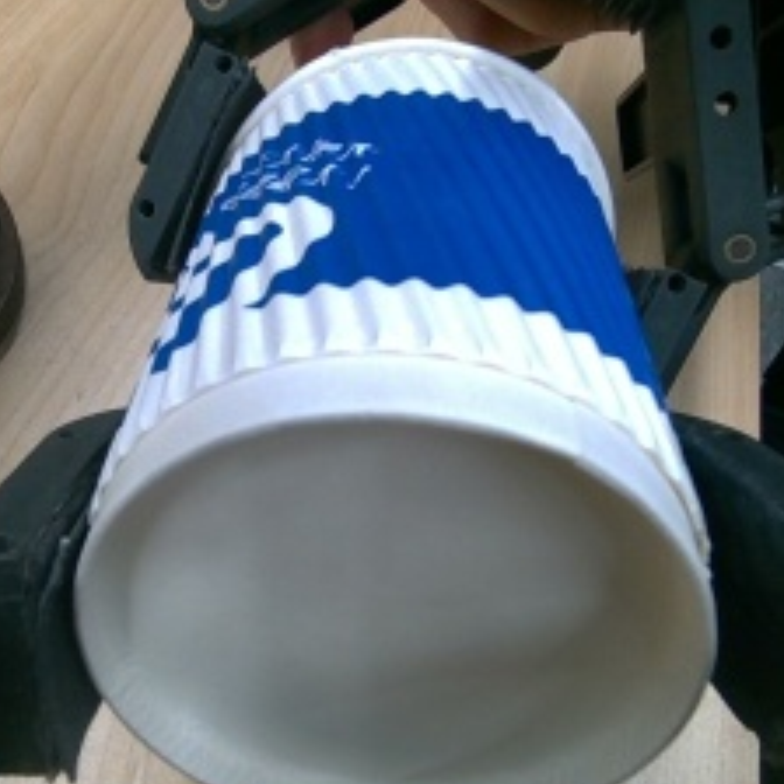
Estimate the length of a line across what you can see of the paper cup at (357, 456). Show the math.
Actual span ~ 5.3 cm
Edges: (91, 532), (653, 373)
Span in the image = sqrt((653 - 91)**2 + (532 - 373)**2) = 584 px
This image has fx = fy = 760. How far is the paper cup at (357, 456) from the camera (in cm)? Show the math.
Distance = focal length * actual span / span in the image = 760 * 5.3 / 584 = 6.9 cm
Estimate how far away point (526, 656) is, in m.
0.070
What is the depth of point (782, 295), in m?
1.180
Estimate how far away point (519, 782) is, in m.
0.077
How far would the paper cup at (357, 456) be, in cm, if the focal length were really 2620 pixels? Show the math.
Distance = focal length * actual span / span in the image = 2620 * 5.3 / 584 = 23.8 cm
